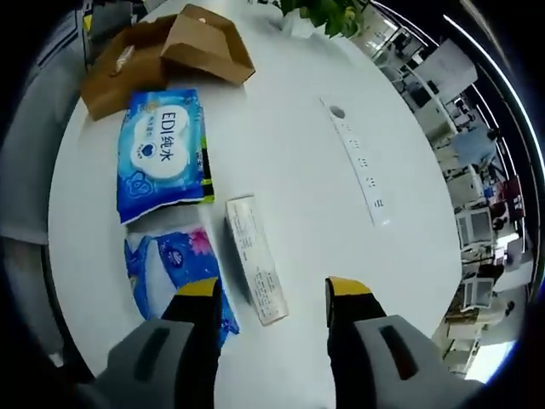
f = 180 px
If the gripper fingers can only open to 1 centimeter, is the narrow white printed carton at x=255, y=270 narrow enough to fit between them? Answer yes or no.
No
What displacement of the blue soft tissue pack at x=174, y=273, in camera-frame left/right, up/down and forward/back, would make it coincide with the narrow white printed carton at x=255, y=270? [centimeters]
Right by 7 centimeters, up by 0 centimeters, forward by 2 centimeters
